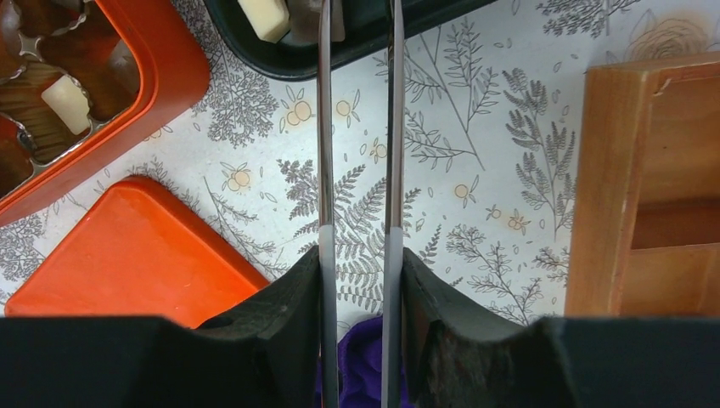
[request] Which of the two, the black tray at (284, 59) or the purple cloth at (361, 343), is closer to the gripper's fingertips right now?
[reply] The black tray.
[request] In the frame, which way do you look from the wooden crate at (646, 229) to find the purple cloth at (361, 343): down or up?
[reply] Down.
[request] The black tray at (284, 59) doesn't move. Which direction in the frame, up or down, does the orange lid at (141, 263) have to travel to reach it?
[reply] Up.
